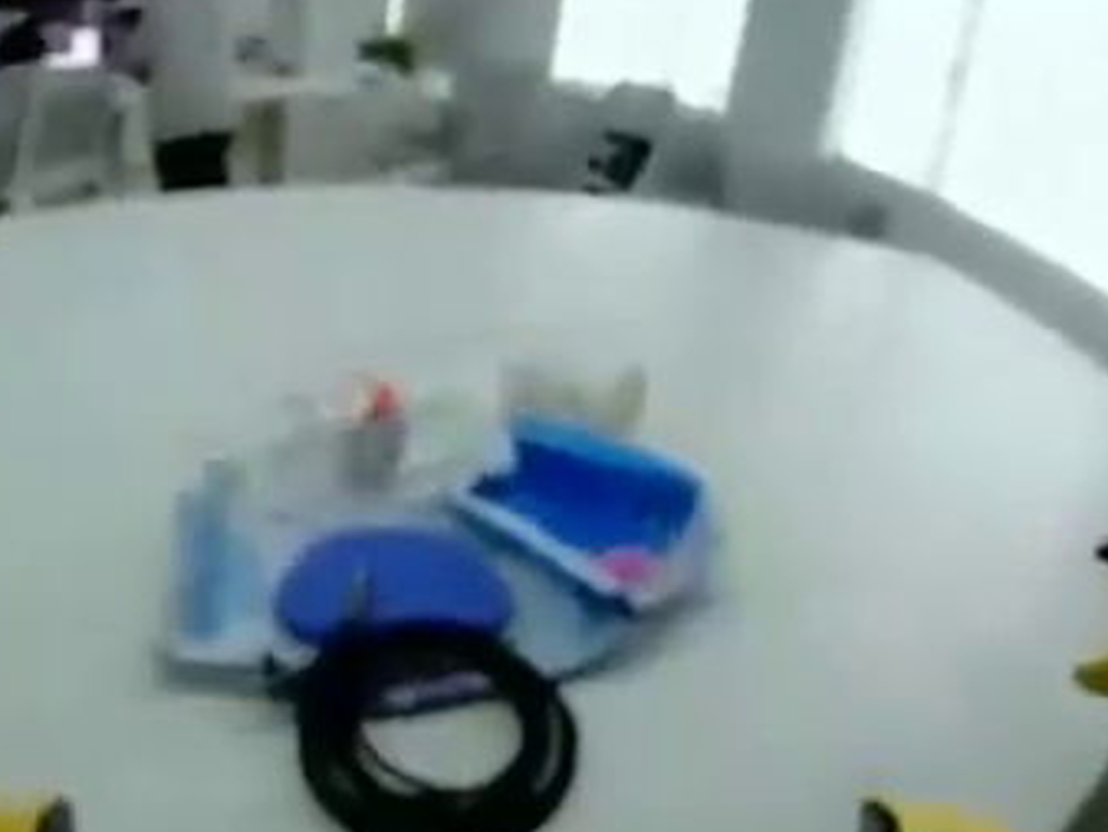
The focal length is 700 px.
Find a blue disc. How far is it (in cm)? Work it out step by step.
Pixel: (360, 573)
Edge pixels: (276, 589), (500, 577)
Apparent size = √((500 - 276)² + (589 - 577)²) = 224 px
Real size ≈ 10.6 cm
Depth = focal length × real size / apparent size = 700 × 10.6 / 224 = 33.1 cm
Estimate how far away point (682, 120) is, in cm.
244.3
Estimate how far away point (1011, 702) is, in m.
0.313
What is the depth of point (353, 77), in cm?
307.0
